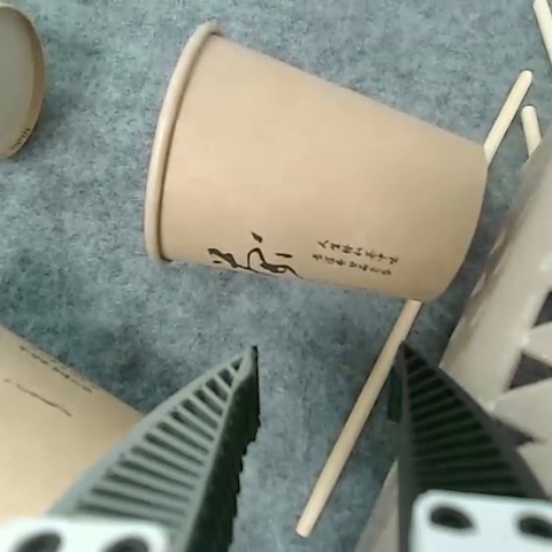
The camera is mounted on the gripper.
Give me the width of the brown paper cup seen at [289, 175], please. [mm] The true width of the brown paper cup seen at [289, 175] is 55 millimeters.
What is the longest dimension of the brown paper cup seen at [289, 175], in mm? The physical length of the brown paper cup seen at [289, 175] comes to roughly 87 millimeters.
